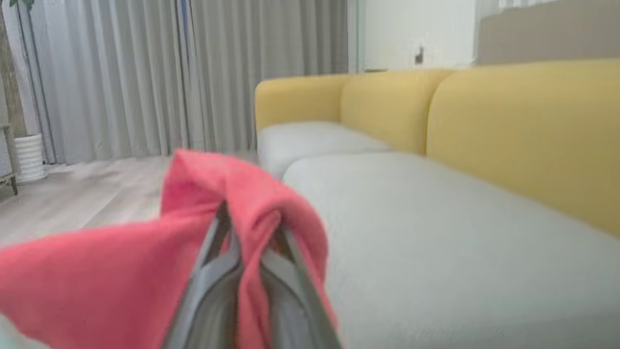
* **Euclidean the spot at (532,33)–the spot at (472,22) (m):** 0.35
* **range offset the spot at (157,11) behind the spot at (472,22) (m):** 1.32
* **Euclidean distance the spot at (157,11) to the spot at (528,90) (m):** 3.00
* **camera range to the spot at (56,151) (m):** 3.15
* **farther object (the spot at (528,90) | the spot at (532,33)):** spot at (532,33)
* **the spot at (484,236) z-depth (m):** 0.76
